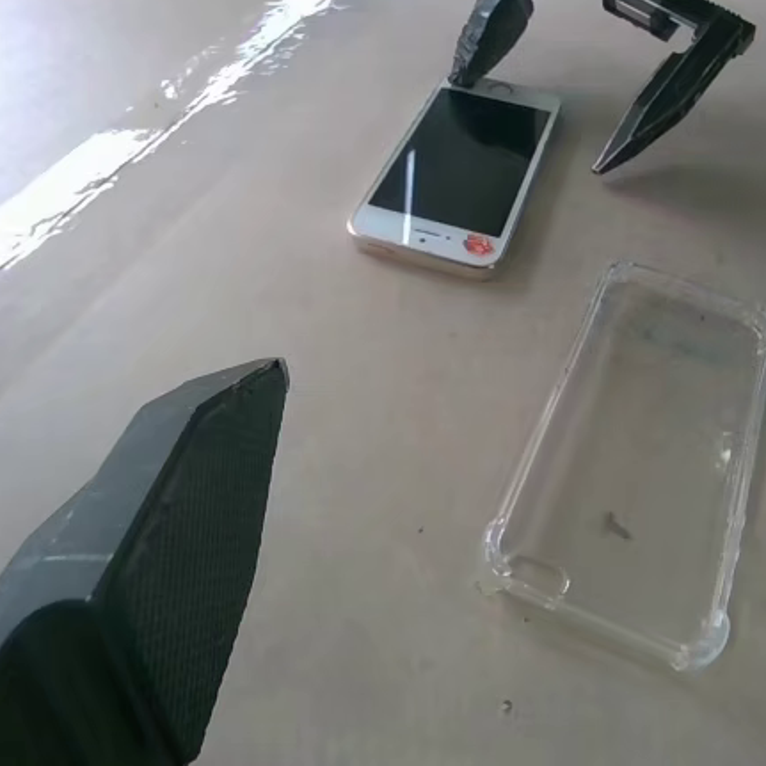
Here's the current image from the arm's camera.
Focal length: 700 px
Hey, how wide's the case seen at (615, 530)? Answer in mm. 59
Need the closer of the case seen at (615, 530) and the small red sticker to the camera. case
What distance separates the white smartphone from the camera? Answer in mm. 255
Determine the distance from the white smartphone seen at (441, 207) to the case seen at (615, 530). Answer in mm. 132
